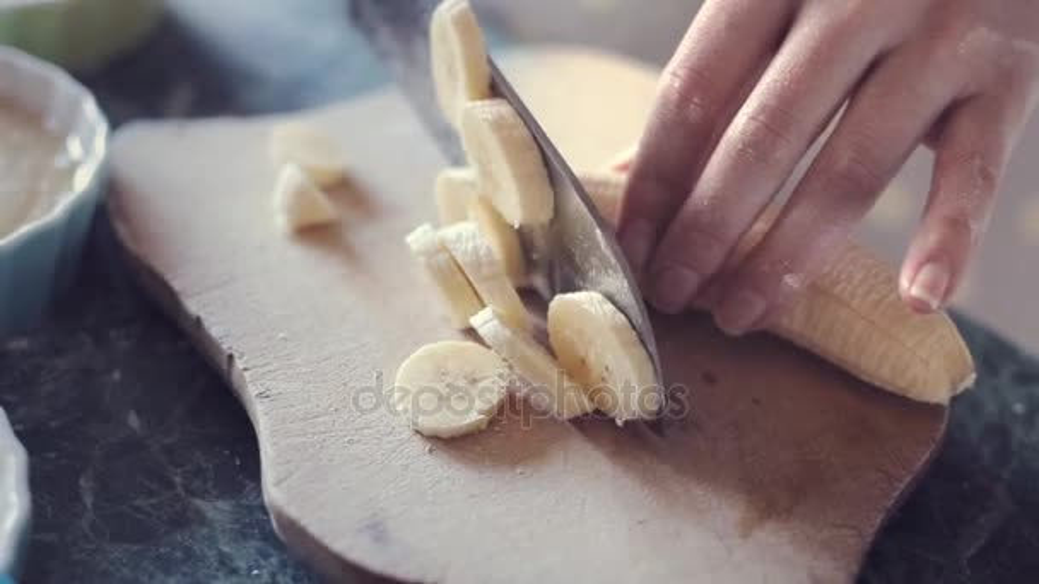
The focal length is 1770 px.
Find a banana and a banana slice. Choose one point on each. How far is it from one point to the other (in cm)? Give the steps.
Banana: at (851, 316), depth ≈ 45.0 cm
Banana slice: at (604, 356), depth ≈ 42.8 cm
Offset in the image plane ≈ 6.5 cm
Depth offset = 45.0 - 42.8 = 2.2 cm
Distance = sqrt(offset in the image plane^2 + depth offset^2) = sqrt(6.5^2 + 2.2^2) = 6.9 cm
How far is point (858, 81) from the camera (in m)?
0.439
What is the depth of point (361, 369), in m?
0.450
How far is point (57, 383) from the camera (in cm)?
45.9
